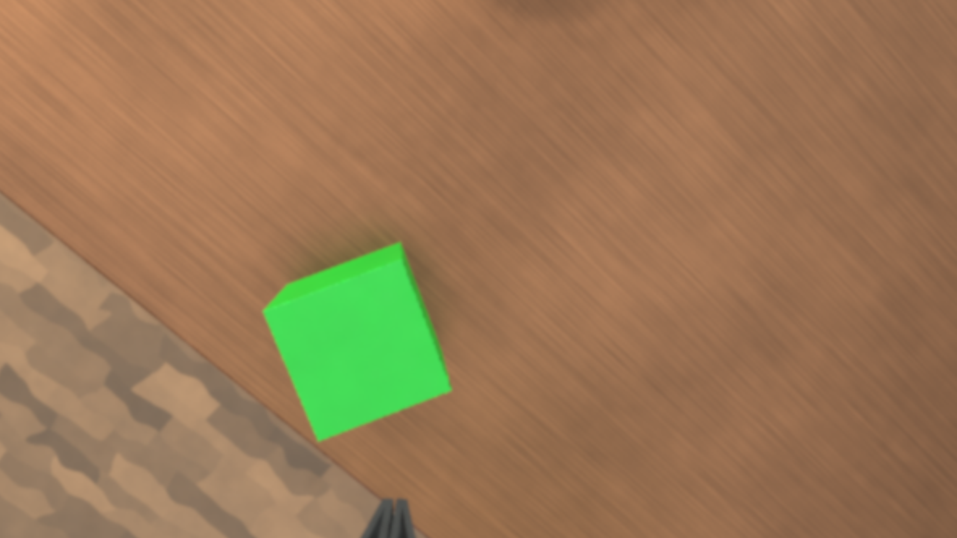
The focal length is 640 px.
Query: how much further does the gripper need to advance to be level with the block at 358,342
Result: 7.8 centimeters.
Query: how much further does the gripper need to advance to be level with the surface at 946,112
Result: 14.9 centimeters.
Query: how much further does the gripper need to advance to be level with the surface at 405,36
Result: 13.1 centimeters.
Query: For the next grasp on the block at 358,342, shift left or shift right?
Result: Left.
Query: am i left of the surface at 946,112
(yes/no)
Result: Yes.
